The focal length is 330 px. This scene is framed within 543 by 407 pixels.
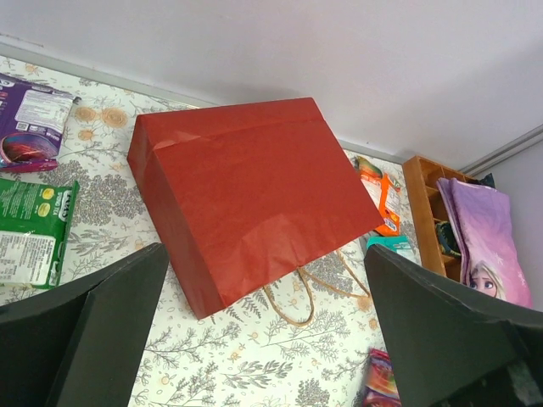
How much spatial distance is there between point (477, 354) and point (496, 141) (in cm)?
96.3

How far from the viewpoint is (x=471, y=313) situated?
0.242ft

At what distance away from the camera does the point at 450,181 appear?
2.542 ft

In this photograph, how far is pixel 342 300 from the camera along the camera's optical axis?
0.582 metres

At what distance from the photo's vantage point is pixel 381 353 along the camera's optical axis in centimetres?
55.6

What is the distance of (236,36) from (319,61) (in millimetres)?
151

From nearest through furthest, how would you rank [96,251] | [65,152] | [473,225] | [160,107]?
1. [96,251]
2. [65,152]
3. [160,107]
4. [473,225]

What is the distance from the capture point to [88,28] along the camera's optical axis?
1.605 feet

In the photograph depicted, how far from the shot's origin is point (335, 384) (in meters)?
0.509

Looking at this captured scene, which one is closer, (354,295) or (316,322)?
(316,322)

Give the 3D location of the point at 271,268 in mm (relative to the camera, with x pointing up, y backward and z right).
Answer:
(-75, -412, -2)

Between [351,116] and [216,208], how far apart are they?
0.440 meters

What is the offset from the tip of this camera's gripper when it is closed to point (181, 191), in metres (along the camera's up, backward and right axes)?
(0.039, -0.248, -0.108)

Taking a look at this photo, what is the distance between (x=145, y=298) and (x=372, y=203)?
47.6 cm

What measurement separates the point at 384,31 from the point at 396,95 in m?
0.163

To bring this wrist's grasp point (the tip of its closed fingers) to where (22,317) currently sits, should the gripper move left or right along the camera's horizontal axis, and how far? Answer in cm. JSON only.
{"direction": "left", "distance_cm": 4.8}

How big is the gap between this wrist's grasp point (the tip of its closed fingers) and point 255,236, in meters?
0.266

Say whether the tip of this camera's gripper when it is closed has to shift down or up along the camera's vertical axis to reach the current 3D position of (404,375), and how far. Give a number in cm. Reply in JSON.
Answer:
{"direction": "down", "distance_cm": 3.7}

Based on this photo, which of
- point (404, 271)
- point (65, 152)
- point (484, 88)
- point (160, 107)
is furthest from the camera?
point (484, 88)

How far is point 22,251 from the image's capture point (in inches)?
14.88

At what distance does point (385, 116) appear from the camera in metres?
0.726

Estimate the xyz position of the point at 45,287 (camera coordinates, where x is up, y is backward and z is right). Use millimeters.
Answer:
(-94, -383, -268)

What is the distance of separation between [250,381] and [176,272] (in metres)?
0.183

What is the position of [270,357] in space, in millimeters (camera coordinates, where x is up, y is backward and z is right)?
(-219, -482, -5)

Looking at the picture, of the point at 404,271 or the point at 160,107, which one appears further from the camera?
the point at 160,107

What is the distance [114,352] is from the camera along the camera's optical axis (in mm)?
101

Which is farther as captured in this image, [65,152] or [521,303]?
[521,303]
